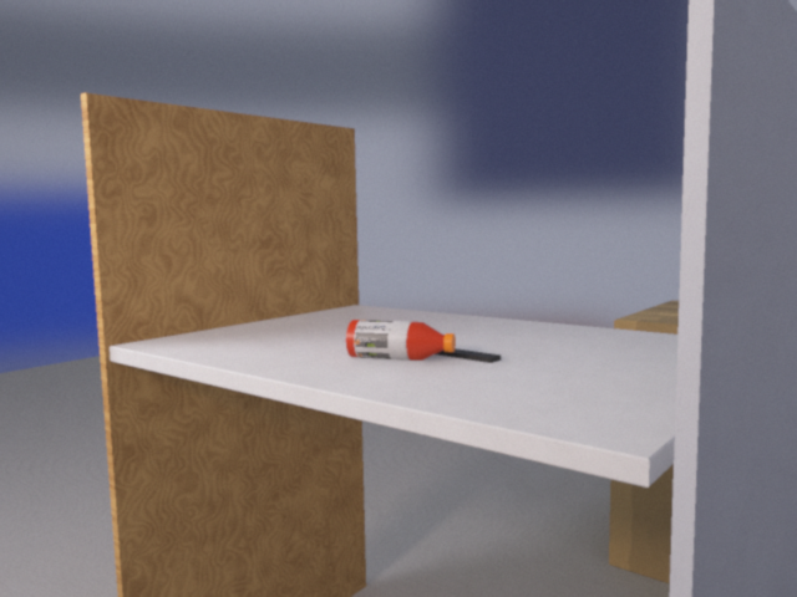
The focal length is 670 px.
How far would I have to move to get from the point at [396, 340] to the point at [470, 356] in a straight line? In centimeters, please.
13 cm

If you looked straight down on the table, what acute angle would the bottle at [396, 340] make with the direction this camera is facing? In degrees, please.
72°

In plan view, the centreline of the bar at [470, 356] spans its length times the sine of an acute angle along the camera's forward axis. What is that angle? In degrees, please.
41°

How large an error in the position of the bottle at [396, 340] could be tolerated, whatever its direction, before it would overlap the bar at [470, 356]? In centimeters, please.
2 cm

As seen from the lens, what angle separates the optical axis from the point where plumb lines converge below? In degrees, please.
83°

